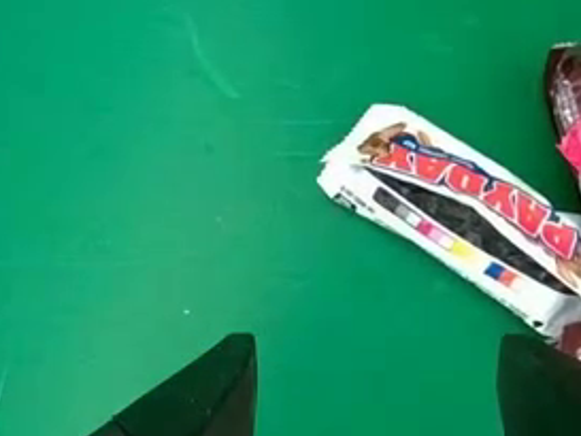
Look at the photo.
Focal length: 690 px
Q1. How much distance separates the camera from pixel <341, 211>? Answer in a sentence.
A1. Measured from the camera, pixel <341, 211> is 24.2 cm away.

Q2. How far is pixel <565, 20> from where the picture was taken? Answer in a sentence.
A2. The depth of pixel <565, 20> is 26.6 cm.

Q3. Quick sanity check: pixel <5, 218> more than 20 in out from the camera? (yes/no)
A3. no

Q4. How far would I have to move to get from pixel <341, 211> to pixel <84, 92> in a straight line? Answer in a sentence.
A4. Pixel <341, 211> and pixel <84, 92> sit about 10.3 cm from each other.

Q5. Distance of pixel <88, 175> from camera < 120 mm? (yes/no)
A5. no

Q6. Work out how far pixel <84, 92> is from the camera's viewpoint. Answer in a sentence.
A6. Pixel <84, 92> has a depth from the camera of 25.3 cm.

